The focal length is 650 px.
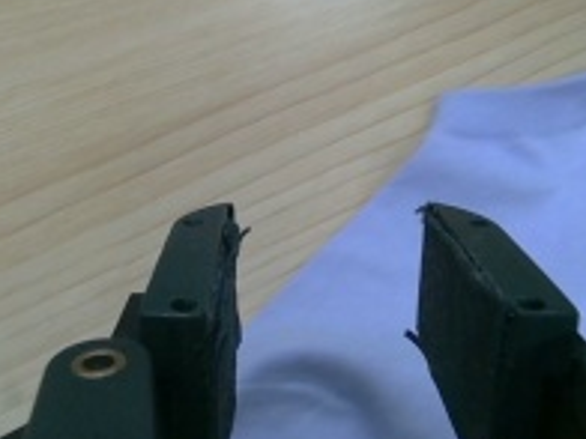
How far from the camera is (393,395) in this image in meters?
0.169

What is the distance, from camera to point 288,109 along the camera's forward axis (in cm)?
22.3

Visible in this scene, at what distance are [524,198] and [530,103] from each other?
1.28 inches

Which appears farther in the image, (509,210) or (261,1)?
(261,1)

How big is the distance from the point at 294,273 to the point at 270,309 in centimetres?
1.4

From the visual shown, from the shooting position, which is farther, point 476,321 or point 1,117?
point 1,117

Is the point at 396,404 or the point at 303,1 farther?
the point at 303,1

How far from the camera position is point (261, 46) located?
0.237 meters

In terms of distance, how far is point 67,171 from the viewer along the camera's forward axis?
0.677ft

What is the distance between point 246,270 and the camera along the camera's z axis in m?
0.192

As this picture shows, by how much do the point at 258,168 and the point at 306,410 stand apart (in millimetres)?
81

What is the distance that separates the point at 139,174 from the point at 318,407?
0.094 meters

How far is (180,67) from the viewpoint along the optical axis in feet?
0.755

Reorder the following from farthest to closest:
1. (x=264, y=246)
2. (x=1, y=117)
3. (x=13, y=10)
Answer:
(x=13, y=10) → (x=1, y=117) → (x=264, y=246)

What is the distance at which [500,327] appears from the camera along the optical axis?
77 millimetres

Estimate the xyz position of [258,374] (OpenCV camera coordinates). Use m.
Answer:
(-0.009, 0.040, 0.169)

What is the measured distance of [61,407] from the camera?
63mm

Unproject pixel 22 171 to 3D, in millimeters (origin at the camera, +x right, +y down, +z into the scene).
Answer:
(-88, -16, 206)

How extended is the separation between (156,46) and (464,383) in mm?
185

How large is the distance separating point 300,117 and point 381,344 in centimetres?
8.4

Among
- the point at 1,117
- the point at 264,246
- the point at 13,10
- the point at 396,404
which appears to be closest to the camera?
the point at 396,404

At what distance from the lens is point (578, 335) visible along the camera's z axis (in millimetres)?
75

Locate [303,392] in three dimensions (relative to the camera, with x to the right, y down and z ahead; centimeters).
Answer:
(0.3, 4.4, 16.6)
